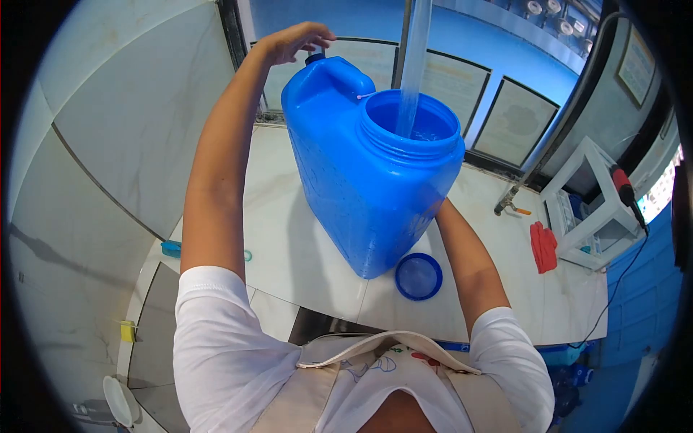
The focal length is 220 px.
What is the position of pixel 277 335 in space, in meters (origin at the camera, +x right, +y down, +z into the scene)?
(-0.183, 0.292, 0.467)

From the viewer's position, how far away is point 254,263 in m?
0.556

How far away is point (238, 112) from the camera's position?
21.8cm

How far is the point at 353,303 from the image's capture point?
0.515 m

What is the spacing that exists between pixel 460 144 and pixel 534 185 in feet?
2.617

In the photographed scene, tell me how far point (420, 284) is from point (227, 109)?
53.5 centimetres

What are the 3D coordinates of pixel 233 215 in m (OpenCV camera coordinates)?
(-0.126, 0.000, 0.214)

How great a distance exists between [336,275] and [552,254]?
29.25 inches

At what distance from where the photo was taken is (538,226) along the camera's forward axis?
23.64 inches

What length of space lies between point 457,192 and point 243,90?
2.211ft

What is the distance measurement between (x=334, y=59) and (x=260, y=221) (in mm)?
482

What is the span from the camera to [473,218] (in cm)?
63.8

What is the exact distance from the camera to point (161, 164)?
1.595 feet

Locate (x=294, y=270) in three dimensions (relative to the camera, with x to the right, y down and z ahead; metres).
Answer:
(-0.148, 0.141, 0.553)

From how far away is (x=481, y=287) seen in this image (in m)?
0.274

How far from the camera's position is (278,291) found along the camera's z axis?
0.520m

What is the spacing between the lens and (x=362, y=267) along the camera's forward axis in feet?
1.617
